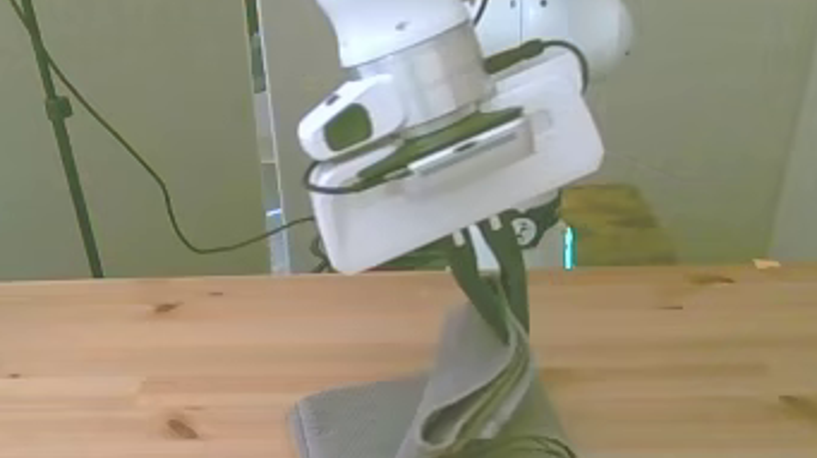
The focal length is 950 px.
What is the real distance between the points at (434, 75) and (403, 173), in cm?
7.1
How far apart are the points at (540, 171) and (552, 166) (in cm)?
0.9
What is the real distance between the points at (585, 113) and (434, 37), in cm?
12.1
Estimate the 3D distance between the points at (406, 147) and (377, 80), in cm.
5.0
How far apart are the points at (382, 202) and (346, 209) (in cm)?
2.4
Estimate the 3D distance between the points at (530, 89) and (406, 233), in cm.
12.2
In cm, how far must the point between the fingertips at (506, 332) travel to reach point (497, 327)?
1.7
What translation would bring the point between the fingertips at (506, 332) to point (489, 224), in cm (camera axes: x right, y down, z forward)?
-1.7, -7.3, -4.1
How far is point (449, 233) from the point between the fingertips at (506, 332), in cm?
9.1
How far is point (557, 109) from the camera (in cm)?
62.1
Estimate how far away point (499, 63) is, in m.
0.62
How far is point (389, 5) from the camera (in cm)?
56.2
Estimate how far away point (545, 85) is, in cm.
61.4
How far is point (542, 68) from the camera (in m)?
0.62
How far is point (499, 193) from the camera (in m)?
0.63
